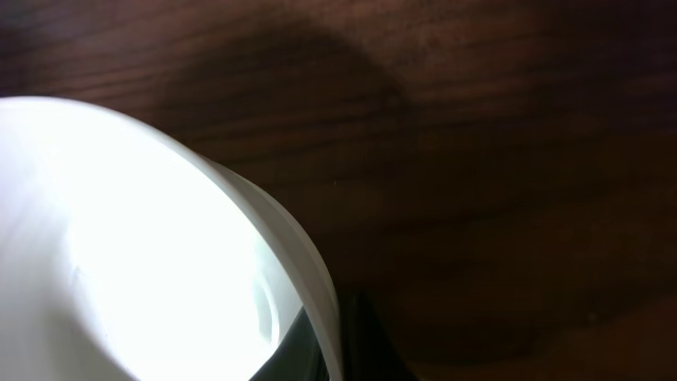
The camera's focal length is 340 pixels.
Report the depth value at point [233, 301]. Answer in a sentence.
In camera coordinates, point [233, 301] has a depth of 11.5 cm.
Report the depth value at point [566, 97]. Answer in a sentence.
In camera coordinates, point [566, 97] has a depth of 8.7 cm.
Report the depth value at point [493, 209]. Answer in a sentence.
In camera coordinates, point [493, 209] has a depth of 9.1 cm.
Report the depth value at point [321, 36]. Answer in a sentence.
In camera coordinates, point [321, 36] has a depth of 10.5 cm.
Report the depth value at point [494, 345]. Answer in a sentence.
In camera coordinates, point [494, 345] has a depth of 9.1 cm.
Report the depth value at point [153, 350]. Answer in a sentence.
In camera coordinates, point [153, 350] has a depth of 12.4 cm.
